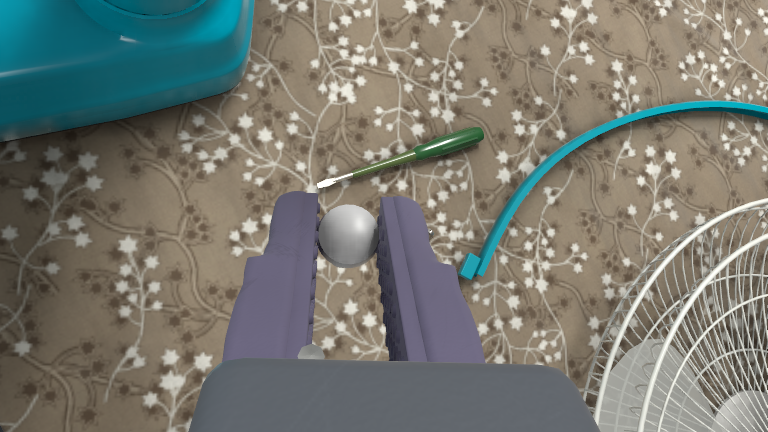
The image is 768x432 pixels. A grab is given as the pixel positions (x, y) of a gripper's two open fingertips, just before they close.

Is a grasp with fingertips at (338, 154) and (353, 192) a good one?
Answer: No

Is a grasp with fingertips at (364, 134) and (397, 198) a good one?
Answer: Yes

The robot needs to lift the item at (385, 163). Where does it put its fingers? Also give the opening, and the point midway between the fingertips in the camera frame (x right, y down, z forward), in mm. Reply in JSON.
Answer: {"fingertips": [[395, 141], [408, 178]], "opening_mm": 31, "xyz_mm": [14, -44, 468]}

